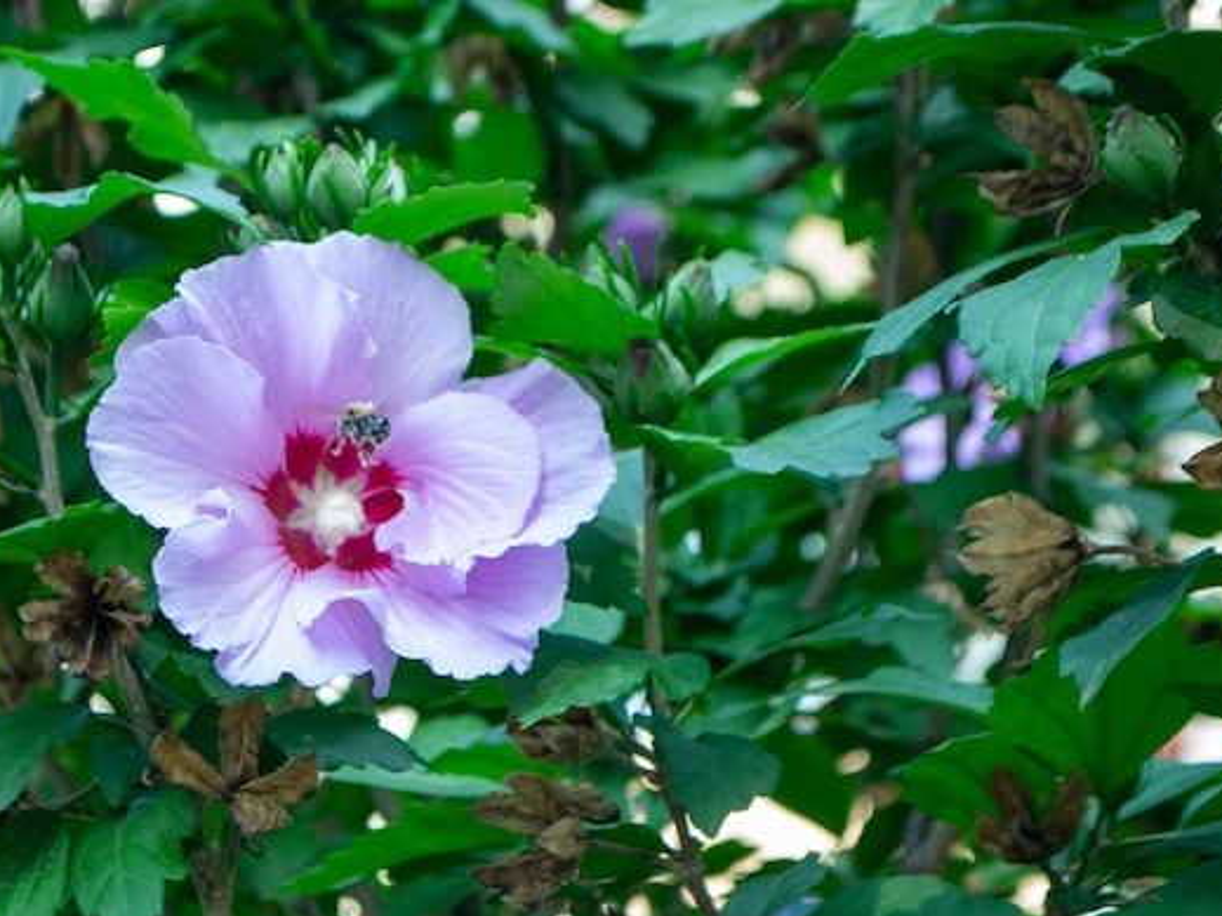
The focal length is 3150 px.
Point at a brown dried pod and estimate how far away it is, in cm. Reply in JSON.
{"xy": [1048, 144], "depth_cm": 58.8}
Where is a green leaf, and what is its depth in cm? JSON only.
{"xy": [942, 50], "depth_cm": 59.2}
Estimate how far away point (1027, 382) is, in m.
0.54
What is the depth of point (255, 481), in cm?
57.4
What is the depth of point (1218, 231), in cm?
57.9
